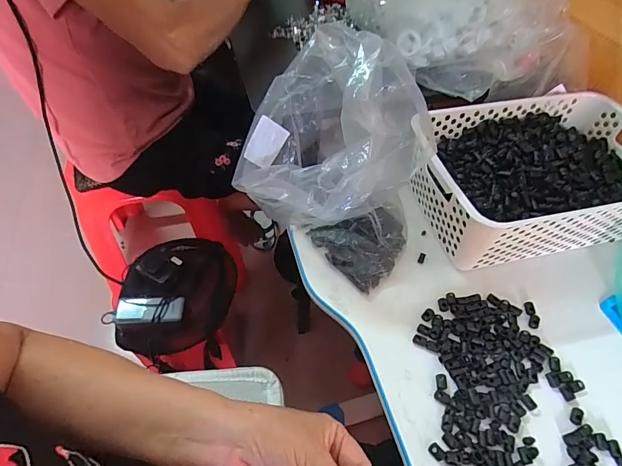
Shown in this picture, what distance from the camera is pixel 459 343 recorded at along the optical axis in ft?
1.43

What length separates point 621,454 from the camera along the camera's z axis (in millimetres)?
374

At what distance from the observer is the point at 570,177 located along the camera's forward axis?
52.1cm

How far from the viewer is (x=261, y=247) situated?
4.286ft

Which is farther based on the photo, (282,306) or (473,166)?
(282,306)

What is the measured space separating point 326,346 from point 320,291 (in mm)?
660

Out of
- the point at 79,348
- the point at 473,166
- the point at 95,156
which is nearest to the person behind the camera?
the point at 79,348

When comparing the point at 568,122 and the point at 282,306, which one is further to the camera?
the point at 282,306

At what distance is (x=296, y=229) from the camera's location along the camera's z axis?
539 mm

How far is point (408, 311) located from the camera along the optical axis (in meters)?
0.47

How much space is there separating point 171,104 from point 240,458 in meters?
0.72

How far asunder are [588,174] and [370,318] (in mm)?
366

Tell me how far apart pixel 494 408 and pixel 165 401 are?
0.32m

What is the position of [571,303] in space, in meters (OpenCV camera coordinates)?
(0.326, 0.088, 0.489)

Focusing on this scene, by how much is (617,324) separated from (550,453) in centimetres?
20.5

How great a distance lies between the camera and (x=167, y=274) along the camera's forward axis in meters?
0.82

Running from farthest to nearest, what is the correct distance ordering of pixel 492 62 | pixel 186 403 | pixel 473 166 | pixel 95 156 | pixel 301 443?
pixel 95 156, pixel 492 62, pixel 473 166, pixel 186 403, pixel 301 443

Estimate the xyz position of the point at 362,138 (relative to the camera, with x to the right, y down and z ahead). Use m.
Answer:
(0.056, -0.101, 0.416)

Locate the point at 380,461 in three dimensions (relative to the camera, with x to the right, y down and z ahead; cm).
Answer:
(8.3, 27.5, 46.7)

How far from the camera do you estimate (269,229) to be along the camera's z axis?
4.312 feet

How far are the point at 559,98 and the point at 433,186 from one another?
10.74 inches

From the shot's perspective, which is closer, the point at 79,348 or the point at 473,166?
the point at 79,348

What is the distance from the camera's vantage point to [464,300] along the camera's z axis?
476 mm
